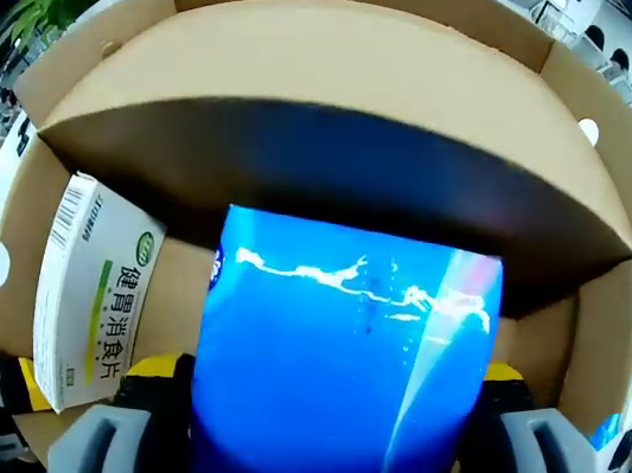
the open shoe box located at (308, 89) z-depth = 5cm.
the soft blue packet located at (344, 374) z-depth = 6cm.
viewer distance to the point at (390, 195) = 7cm.
line length the point at (149, 149) to the open shoe box located at (308, 89) = 6cm.
